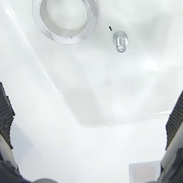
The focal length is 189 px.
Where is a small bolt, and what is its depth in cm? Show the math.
Position in the image: (120, 42)
Edges: (120, 30), (120, 52)
Apparent size = 52 - 30 = 22 px
Actual size ≈ 1.8 cm
Distance = focal length * actual size / apparent size = 189 * 1.8 / 22 = 15.5 cm
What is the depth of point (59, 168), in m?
0.297
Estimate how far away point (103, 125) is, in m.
0.231
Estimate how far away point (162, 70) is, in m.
0.178
